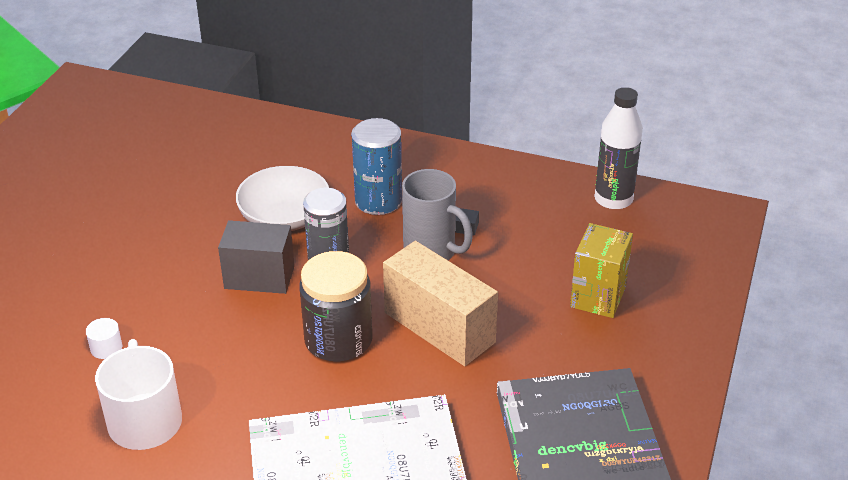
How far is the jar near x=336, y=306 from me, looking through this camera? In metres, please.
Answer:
The camera is separated from the jar near x=336, y=306 by 1.45 m.
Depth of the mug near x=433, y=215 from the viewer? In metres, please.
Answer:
From the lens, the mug near x=433, y=215 is about 1.59 m away.
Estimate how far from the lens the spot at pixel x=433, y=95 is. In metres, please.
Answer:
The z-distance from the camera to the spot at pixel x=433, y=95 is 2.69 m.
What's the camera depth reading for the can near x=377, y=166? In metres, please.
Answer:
The can near x=377, y=166 is at a depth of 1.67 m.
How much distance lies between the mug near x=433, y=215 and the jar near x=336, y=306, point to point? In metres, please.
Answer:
The real-world distance between the mug near x=433, y=215 and the jar near x=336, y=306 is approximately 0.21 m.
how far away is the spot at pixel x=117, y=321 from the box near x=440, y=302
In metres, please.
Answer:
The segment joining the box near x=440, y=302 and the spot at pixel x=117, y=321 has a length of 0.41 m.
